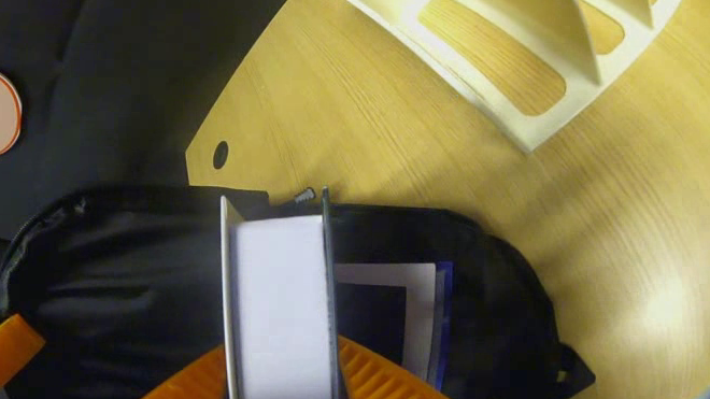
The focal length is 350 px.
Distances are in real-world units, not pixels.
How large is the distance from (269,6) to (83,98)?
0.37 m

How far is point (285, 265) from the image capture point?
0.12 m

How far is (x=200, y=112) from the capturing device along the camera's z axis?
0.63 meters

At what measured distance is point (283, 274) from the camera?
0.385 feet

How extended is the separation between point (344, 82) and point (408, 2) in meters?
0.14

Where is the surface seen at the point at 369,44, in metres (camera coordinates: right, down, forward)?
(0.026, -0.202, 0.365)

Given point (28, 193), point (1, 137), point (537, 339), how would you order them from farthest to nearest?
1. point (28, 193)
2. point (1, 137)
3. point (537, 339)

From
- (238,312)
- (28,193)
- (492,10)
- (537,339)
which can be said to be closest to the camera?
(238,312)

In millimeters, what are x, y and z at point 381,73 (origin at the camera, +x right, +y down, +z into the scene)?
(34, -152, 352)

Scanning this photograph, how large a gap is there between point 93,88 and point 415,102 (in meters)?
0.50

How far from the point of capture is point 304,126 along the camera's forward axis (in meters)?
0.43

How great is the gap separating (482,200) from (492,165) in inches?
1.29

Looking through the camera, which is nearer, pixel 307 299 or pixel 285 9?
pixel 307 299

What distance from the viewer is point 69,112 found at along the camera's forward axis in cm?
42.6

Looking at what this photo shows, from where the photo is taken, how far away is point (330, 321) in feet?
0.37

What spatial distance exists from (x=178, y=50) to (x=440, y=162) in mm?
459

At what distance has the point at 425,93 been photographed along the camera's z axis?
31.3cm

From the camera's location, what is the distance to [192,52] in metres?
0.48

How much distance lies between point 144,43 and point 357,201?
1.392ft

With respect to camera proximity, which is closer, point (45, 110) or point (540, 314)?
point (540, 314)

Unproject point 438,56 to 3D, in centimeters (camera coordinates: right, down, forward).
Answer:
(8.4, -14.6, 28.8)

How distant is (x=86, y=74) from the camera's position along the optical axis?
38.8 cm

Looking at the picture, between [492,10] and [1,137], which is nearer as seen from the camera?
[492,10]
